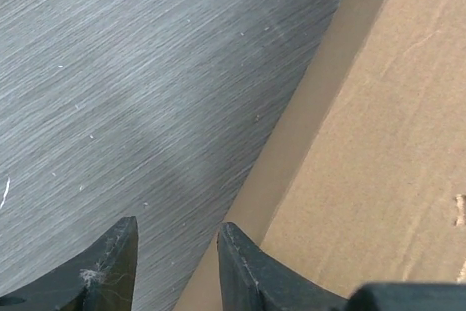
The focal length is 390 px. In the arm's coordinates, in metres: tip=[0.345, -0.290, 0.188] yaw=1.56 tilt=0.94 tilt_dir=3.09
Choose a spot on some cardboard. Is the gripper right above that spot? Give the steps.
Cardboard: at (371, 184)
Going straight down, the gripper lands at: (164, 210)
Error right in the picture ≈ 0.067 m
Error up in the picture ≈ 0.015 m
Picture right, in the arm's axes = (cos(yaw), sin(yaw)) = (cos(1.56), sin(1.56)) = (0.011, 1.000)
Picture up, in the arm's axes = (-sin(yaw), cos(yaw)) = (-1.000, 0.011)
Move = error right × picture right + error up × picture up = 0.067 × (0.011, 1.000) + 0.015 × (-1.000, 0.011) = (-0.014, 0.067) m
Goal = tip + move = (0.345, -0.290) + (-0.014, 0.067) = (0.331, -0.223) m
Length of the move = √((-0.014)² + 0.067²) = 0.068 m
Lined up (within 0.02 m)? 0.068 ≥ 0.02, so no
